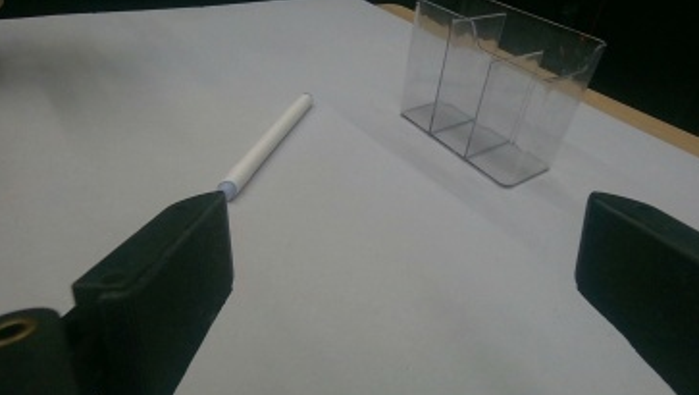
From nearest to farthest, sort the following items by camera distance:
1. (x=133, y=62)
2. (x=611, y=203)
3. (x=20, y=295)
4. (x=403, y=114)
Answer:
1. (x=611, y=203)
2. (x=20, y=295)
3. (x=403, y=114)
4. (x=133, y=62)

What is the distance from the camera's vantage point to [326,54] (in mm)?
478

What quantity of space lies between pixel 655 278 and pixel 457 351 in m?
0.140

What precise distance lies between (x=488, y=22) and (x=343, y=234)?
0.195 m

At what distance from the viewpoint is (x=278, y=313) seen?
0.680 ft

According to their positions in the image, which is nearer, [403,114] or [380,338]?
[380,338]

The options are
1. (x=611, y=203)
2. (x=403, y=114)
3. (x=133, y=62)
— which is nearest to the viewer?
(x=611, y=203)

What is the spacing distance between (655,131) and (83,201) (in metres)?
0.528

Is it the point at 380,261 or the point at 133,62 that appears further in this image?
the point at 133,62

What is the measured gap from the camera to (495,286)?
23.3 cm

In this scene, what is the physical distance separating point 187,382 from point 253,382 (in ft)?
0.088

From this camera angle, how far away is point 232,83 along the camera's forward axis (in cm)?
39.6

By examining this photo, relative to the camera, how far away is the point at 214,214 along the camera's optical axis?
0.083 meters

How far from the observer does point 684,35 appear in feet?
5.053

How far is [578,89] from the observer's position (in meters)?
0.272

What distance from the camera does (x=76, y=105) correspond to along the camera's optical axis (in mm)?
339

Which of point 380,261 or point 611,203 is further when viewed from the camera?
point 380,261

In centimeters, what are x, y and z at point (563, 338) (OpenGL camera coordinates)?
(10.8, -7.1, -21.0)

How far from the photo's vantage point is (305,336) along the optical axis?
0.199 m

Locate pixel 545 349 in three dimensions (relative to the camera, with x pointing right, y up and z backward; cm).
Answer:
(9.6, -7.5, -20.4)

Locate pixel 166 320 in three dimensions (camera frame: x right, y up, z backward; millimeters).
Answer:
(-29, -20, -68)

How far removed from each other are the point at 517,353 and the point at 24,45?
50.6cm
